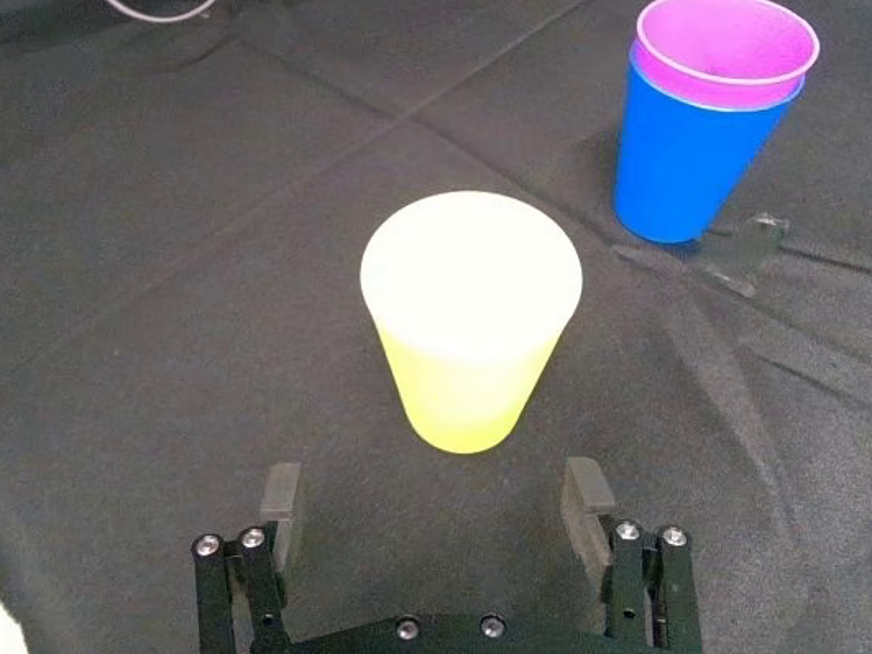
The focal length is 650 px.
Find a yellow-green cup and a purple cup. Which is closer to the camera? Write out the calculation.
Yellow-green cup: pixel (490, 327), depth ≈ 17.8 cm
Purple cup: pixel (731, 50), depth ≈ 26.9 cm
Depths: 17.8 < 26.9
Closer: yellow-green cup
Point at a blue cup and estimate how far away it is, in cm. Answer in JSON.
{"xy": [687, 151], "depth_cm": 25.2}
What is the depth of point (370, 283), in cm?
18.8
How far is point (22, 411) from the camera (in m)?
0.261
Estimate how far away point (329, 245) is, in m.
0.310
